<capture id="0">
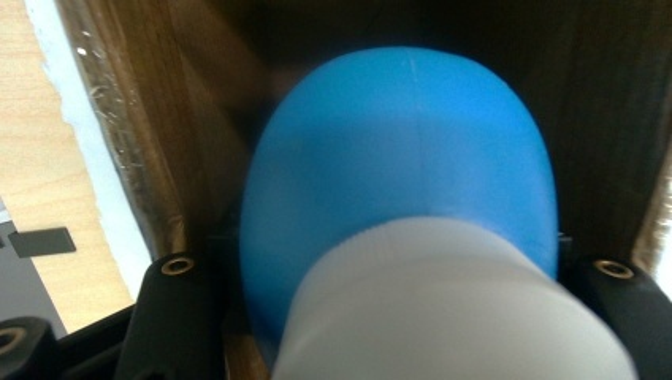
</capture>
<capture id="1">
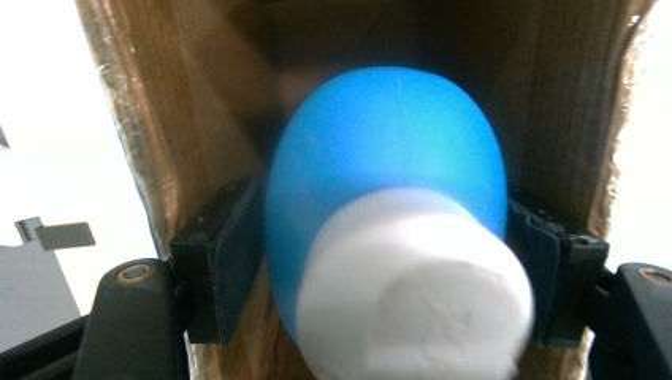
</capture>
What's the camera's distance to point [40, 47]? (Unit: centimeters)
22.9 cm
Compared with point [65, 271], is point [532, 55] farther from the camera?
no
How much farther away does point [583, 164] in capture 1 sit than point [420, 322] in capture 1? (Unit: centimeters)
2.6 cm
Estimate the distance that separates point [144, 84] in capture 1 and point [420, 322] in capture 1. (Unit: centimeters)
6.9 cm
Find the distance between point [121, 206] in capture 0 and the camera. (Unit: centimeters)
23.7 cm
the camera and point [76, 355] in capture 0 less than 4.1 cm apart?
no
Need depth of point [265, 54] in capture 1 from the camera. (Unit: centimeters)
18.4 cm
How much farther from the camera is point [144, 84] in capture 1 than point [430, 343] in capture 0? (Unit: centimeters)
2.1 cm
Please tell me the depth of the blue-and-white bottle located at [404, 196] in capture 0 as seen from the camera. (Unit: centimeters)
7.3 cm
